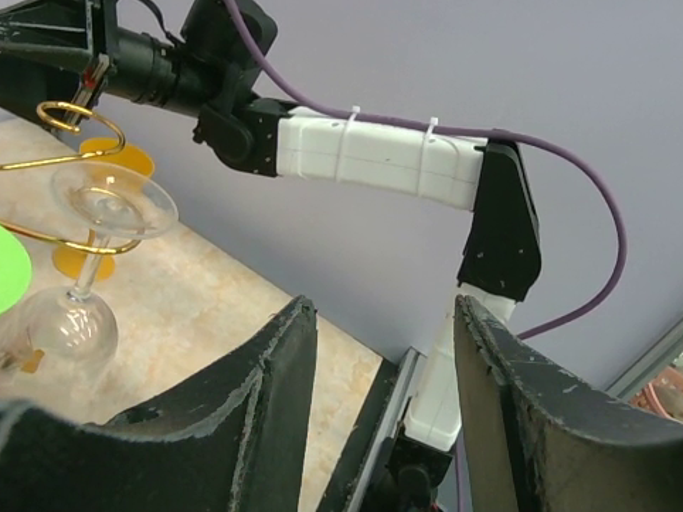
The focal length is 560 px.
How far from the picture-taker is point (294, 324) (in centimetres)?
12.3

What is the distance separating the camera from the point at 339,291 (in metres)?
0.941

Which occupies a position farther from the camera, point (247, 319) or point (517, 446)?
point (247, 319)

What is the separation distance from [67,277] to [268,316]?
273 mm

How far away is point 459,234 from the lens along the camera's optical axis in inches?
32.61

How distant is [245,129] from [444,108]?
0.367 metres

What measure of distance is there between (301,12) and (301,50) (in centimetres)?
5.2

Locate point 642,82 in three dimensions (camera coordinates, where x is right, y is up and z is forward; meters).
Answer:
(0.380, 0.218, 0.661)

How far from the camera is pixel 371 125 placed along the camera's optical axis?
0.475 m

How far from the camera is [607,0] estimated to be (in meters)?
0.637

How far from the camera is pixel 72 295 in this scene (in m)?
0.362

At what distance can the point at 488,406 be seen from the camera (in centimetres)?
10.0

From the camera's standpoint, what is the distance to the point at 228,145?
487 millimetres

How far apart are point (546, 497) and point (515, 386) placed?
23 millimetres

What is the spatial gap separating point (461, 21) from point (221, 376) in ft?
2.333

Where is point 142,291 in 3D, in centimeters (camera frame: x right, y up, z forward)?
(-26.3, -4.6, 75.8)

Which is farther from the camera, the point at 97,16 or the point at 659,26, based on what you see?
the point at 659,26

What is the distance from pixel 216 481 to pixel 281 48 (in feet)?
2.638

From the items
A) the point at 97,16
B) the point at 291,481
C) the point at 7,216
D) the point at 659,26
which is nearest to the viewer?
the point at 291,481

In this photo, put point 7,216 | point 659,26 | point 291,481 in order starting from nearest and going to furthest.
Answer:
1. point 291,481
2. point 659,26
3. point 7,216

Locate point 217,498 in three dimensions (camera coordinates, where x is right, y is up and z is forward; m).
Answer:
(-0.015, -0.029, 0.068)

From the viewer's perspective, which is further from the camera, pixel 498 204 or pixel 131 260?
pixel 131 260

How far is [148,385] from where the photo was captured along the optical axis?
0.652 metres
